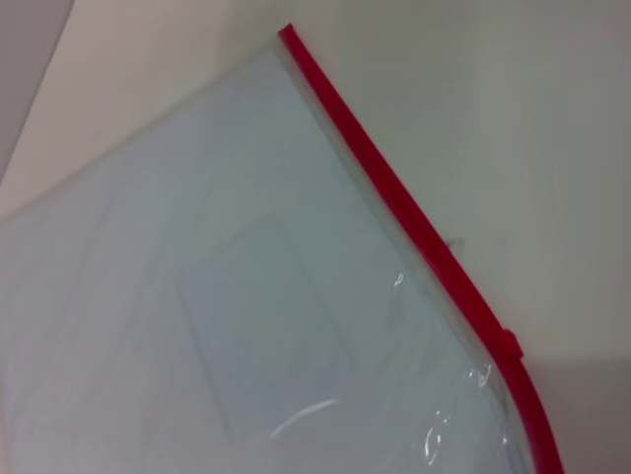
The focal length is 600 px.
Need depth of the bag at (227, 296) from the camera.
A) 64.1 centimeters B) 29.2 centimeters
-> B
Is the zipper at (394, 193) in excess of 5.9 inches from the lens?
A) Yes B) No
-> A
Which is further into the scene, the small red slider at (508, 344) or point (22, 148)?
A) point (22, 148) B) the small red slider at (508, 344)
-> A
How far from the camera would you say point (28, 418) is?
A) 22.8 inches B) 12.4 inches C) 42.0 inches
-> B
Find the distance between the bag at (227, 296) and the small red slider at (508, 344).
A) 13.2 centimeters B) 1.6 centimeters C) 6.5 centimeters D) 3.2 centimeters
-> A
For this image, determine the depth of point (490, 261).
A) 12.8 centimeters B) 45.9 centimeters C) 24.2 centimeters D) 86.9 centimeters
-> C
